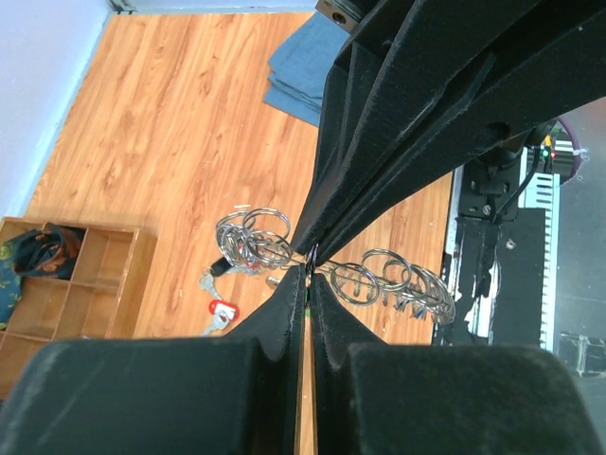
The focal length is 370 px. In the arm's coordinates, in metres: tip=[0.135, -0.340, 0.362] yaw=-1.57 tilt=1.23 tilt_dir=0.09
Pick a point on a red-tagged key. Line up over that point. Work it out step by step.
Red-tagged key: pixel (230, 308)
Where the gripper would land: (373, 337)
Gap right in the picture ≈ -0.194 m
Gap up in the picture ≈ 0.036 m
Picture right, in the arm's axes = (cos(yaw), sin(yaw)) = (cos(-1.57), sin(-1.57)) = (0.001, -1.000)
Picture up, in the arm's axes = (-sin(yaw), cos(yaw)) = (1.000, 0.001)
Move = gap right · picture right + gap up · picture up = -0.194 · (0.001, -1.000) + 0.036 · (1.000, 0.001) = (0.036, 0.194) m
Goal = tip + move = (0.135, -0.340) + (0.036, 0.194) = (0.171, -0.146) m
Distance to move = √(0.036² + 0.194²) = 0.197 m
Lined up before the move (within 0.02 m)? 0.197 ≥ 0.02, so no
